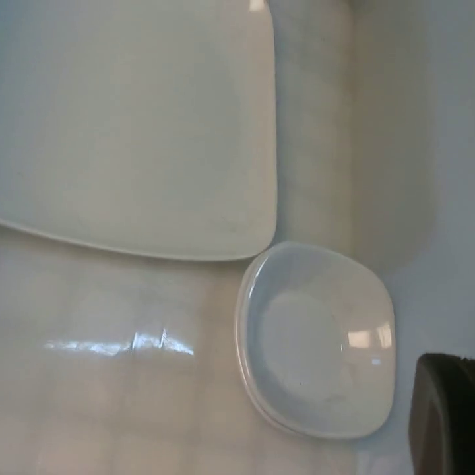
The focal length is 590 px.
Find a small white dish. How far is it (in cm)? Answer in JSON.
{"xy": [313, 304], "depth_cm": 41.9}
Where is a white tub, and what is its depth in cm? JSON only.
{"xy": [23, 353], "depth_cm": 33.2}
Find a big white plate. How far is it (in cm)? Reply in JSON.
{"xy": [91, 121], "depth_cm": 39.3}
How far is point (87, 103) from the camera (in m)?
0.395
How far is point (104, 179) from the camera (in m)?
0.385
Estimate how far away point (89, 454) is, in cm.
33.5
